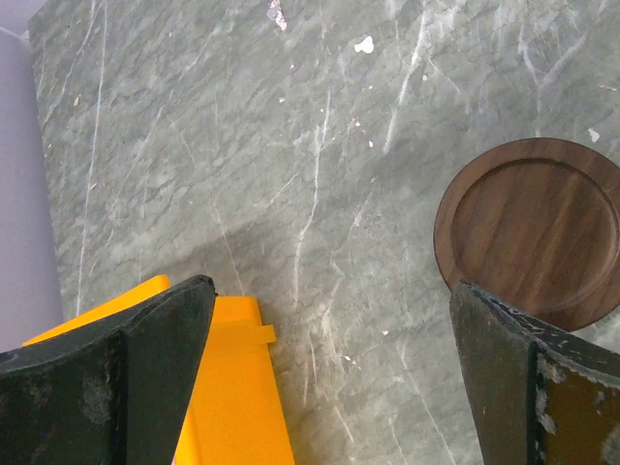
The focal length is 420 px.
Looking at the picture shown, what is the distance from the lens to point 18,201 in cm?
41.1

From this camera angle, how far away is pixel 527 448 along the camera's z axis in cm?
8.2

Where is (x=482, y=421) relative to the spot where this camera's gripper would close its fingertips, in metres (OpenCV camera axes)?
(0.040, 0.033, -0.040)

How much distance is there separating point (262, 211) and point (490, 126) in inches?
5.71

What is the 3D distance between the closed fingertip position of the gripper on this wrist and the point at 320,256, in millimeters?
96

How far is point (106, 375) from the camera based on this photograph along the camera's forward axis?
8.7cm

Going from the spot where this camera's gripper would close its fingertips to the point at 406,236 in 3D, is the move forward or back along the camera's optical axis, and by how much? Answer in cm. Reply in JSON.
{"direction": "forward", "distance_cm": 7.0}

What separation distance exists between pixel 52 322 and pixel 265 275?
236 mm

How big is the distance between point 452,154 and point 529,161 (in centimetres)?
3.8

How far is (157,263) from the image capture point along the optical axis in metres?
0.318

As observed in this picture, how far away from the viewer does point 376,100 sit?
23.9cm

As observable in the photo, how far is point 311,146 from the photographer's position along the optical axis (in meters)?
0.258

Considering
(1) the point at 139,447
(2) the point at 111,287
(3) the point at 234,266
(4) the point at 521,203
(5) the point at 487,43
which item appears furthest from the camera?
(2) the point at 111,287

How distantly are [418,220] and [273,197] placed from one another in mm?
97

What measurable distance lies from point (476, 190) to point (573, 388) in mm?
145

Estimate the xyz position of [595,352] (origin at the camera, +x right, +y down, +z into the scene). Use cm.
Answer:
(5.7, 2.4, 7.8)

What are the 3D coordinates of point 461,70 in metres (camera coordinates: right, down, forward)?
(0.080, -0.086, 0.214)

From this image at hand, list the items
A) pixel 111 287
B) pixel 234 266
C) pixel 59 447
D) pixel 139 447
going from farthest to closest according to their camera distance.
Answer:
pixel 111 287 → pixel 234 266 → pixel 139 447 → pixel 59 447

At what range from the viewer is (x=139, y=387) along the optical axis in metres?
0.100

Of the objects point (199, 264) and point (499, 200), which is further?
point (199, 264)

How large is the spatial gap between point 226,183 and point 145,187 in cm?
8.2

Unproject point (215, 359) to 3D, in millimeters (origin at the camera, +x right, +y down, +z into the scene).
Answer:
(-45, 62, 206)

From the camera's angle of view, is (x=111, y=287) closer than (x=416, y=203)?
No

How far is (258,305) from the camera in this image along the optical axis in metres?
0.264

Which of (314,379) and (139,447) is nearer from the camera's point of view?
(139,447)

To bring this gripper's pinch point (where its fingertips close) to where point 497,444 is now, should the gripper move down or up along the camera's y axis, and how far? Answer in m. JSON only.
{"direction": "down", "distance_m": 0.034}

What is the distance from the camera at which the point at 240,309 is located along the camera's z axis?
24.5 centimetres
